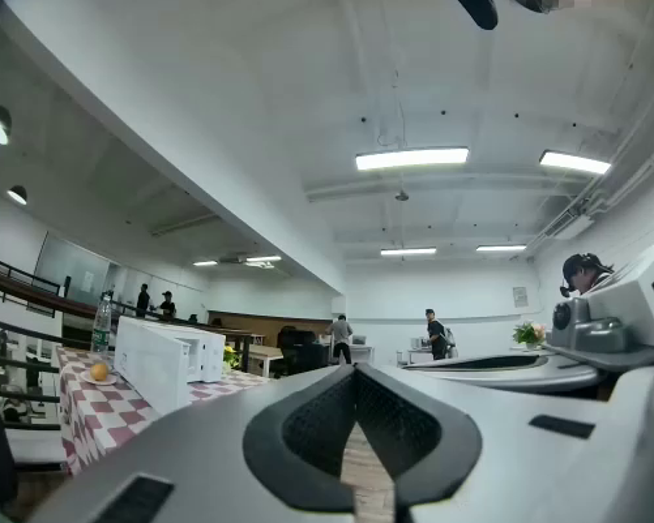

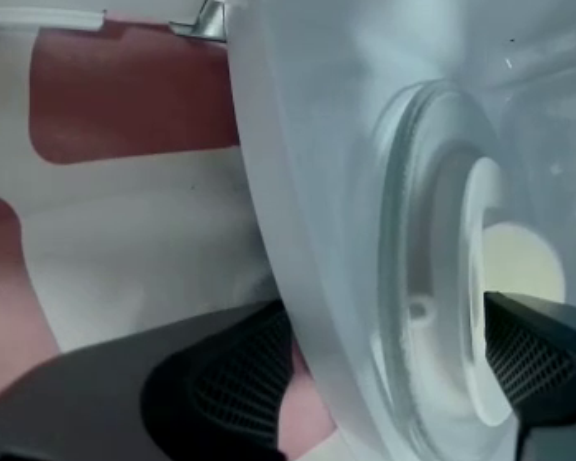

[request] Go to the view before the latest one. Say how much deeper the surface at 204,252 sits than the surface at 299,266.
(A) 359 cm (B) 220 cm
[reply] (B) 220 cm
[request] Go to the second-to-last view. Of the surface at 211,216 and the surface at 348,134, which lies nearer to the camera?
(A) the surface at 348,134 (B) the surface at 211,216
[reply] (A) the surface at 348,134
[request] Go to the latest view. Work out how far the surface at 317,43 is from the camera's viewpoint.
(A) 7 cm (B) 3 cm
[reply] (A) 7 cm
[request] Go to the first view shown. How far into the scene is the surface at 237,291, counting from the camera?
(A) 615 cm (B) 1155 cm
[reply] (A) 615 cm
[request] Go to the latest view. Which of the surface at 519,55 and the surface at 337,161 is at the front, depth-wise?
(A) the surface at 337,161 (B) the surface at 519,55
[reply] (A) the surface at 337,161
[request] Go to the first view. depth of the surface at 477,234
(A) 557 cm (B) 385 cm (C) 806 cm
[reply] (B) 385 cm
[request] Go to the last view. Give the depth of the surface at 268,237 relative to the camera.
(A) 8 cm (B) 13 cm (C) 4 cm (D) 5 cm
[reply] (A) 8 cm
